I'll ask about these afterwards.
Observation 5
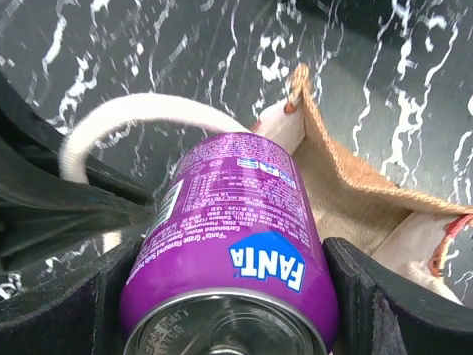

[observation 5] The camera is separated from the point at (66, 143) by 169mm.
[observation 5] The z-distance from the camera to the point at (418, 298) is 83mm.
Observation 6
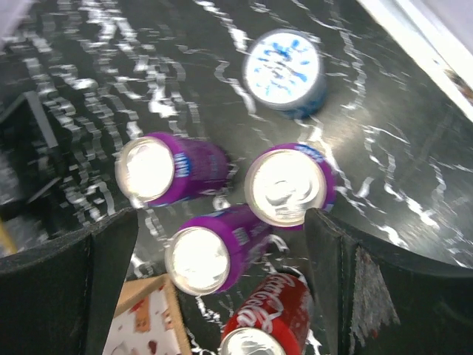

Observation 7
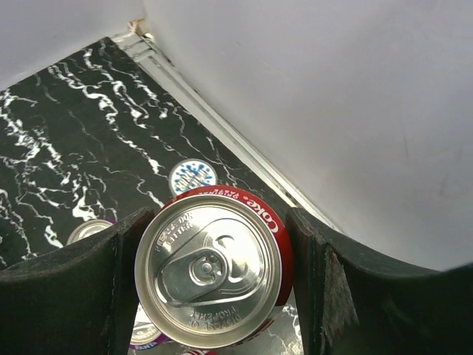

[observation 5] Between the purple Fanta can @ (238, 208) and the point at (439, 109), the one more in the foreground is the purple Fanta can @ (238, 208).
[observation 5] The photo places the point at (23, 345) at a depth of 63mm.
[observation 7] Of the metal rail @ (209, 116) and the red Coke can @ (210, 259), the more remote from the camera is the metal rail.
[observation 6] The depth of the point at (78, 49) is 414mm.
